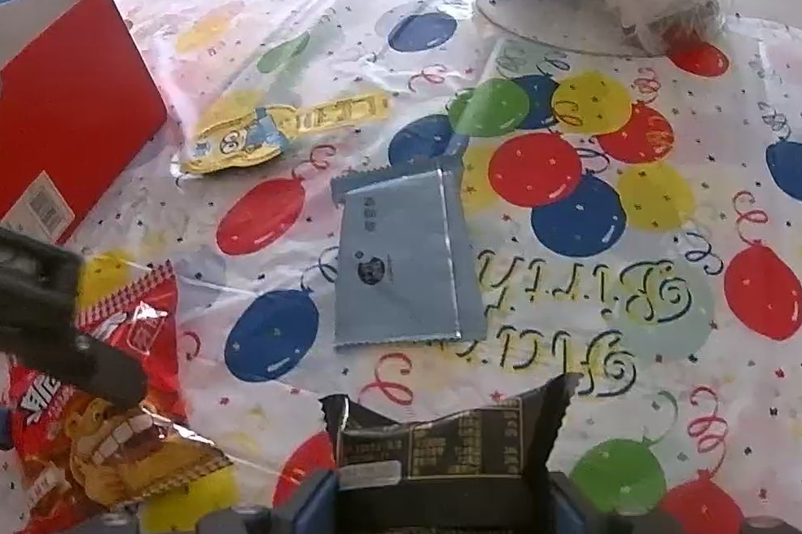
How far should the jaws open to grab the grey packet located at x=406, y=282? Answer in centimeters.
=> 5.4
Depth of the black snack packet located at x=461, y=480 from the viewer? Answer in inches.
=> 5.0
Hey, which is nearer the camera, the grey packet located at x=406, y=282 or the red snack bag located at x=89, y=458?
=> red snack bag
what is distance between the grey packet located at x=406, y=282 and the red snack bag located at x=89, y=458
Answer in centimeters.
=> 13.9
